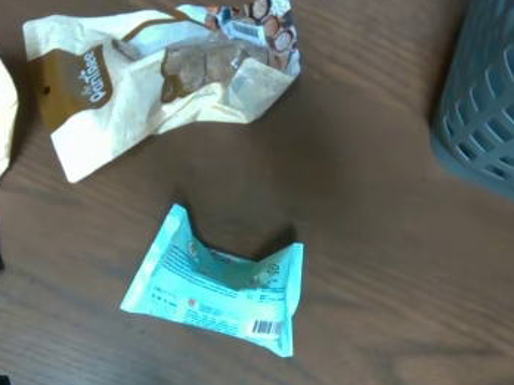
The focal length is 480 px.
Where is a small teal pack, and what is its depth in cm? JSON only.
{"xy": [217, 282], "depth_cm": 33.2}
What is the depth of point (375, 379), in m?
0.375
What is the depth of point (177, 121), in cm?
38.8
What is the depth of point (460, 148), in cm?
38.2
